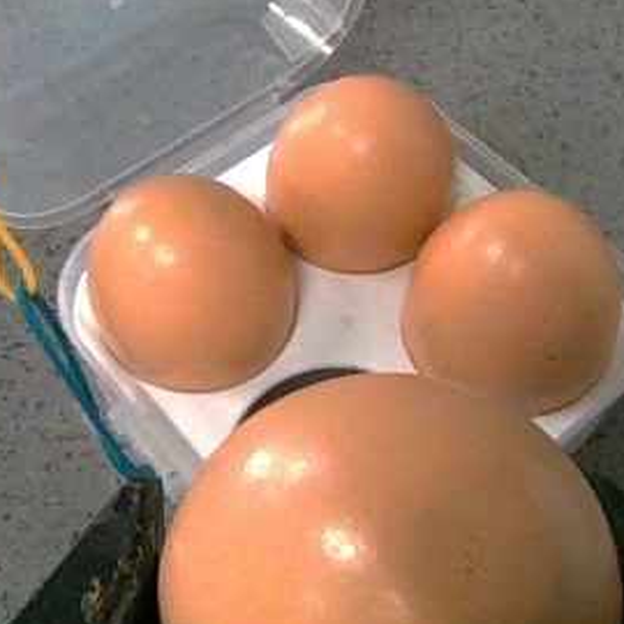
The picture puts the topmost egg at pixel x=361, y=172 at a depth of 18.5 cm.
